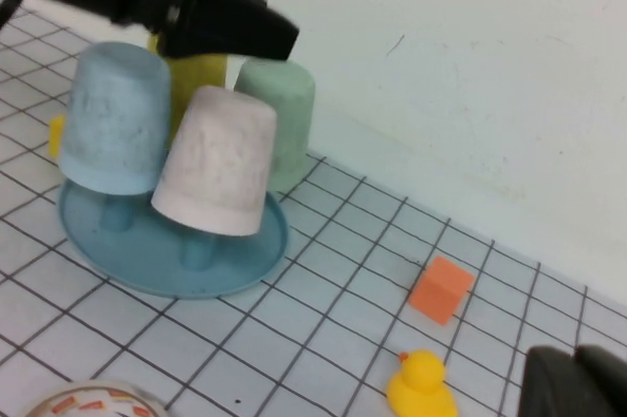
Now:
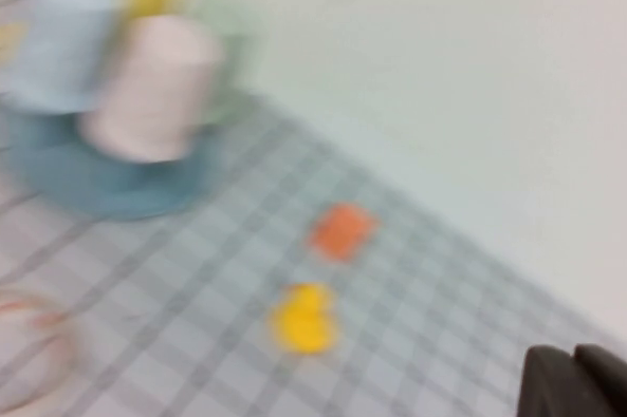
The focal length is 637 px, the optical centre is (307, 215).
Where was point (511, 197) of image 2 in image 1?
out of view
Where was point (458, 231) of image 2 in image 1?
[569, 273]
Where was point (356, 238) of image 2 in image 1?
[459, 288]
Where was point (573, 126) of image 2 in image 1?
out of view
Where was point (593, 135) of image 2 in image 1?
out of view
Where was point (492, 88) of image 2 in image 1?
[592, 110]
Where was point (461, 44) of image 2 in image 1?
[552, 67]
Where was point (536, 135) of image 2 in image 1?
out of view
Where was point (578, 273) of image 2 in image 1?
out of view
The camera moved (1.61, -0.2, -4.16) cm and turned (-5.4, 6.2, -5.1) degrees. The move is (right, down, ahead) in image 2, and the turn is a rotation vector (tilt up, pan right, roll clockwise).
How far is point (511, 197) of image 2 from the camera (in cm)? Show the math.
Match in image 1: out of view, so can't triangulate
Estimated depth: about 61.3 cm
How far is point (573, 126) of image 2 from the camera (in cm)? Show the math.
Match in image 1: out of view, so can't triangulate
Estimated depth: about 55.9 cm
